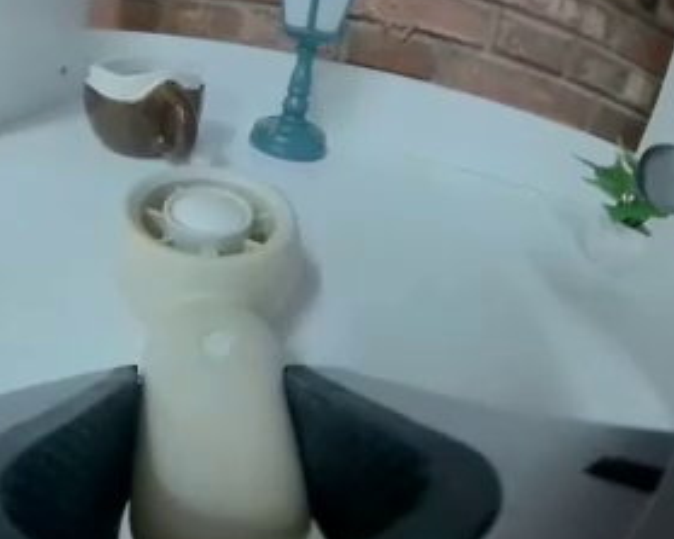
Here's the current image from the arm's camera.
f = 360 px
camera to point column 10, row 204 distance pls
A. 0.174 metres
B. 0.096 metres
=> A
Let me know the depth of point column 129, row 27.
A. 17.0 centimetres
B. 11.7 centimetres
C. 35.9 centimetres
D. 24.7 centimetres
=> C
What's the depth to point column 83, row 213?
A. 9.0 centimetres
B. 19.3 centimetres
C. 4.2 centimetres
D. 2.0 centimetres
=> B
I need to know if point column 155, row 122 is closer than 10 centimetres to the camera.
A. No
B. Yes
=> A
